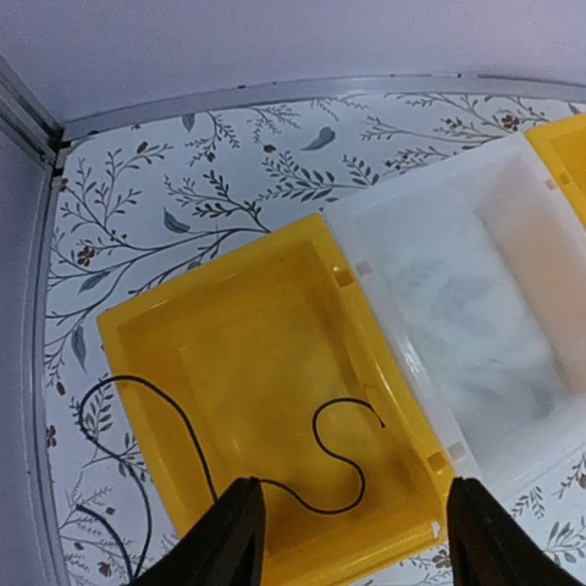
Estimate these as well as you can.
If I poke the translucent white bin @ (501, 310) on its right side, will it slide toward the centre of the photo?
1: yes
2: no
1: yes

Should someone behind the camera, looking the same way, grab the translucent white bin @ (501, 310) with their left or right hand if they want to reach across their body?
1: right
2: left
2: left

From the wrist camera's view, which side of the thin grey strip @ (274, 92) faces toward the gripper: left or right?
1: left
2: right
2: right

